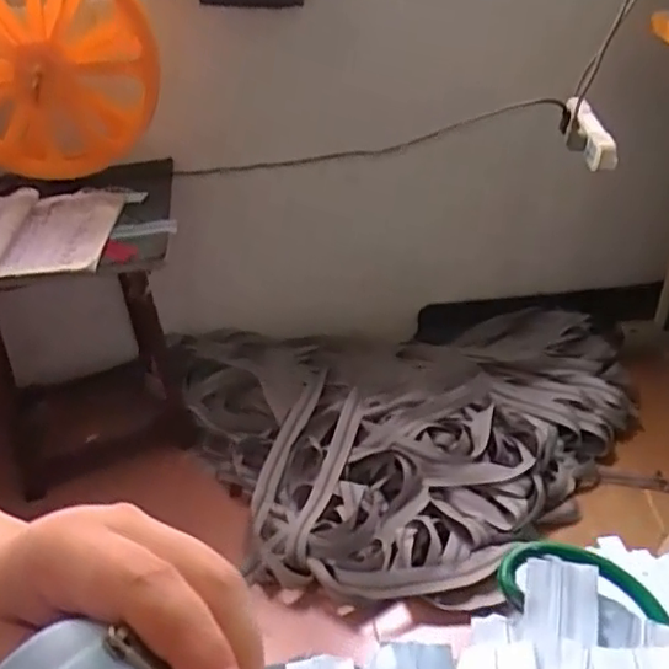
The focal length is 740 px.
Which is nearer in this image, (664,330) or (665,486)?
(665,486)

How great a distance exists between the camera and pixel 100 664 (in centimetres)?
21.1

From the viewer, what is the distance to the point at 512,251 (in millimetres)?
1626

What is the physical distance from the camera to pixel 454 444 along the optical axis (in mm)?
1345

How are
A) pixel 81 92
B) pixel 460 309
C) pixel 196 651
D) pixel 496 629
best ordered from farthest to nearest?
1. pixel 460 309
2. pixel 81 92
3. pixel 496 629
4. pixel 196 651

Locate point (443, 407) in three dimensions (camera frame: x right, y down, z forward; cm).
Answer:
(20.2, 13.6, 140.7)

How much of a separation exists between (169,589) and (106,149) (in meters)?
1.029

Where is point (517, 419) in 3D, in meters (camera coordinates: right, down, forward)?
(0.331, 0.154, 1.379)

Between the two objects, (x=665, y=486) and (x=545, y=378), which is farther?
(x=545, y=378)

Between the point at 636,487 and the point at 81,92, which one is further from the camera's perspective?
the point at 636,487

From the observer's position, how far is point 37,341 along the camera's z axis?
62.03 inches

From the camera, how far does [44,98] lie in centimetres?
108.4

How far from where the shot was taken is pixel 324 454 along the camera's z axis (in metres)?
1.367

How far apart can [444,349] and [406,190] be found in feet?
1.153

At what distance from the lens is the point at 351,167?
1.402 metres

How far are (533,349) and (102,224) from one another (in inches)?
36.06

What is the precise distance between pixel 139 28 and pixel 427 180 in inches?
24.75

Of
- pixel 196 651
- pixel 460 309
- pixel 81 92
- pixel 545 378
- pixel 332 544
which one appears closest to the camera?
pixel 196 651

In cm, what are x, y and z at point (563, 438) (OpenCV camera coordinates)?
(41.4, 18.7, 137.9)

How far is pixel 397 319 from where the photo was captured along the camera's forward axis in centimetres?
163.5

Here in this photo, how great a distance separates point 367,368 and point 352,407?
0.136m

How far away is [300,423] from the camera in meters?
1.445

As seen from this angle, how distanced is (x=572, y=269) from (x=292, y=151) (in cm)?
66.0
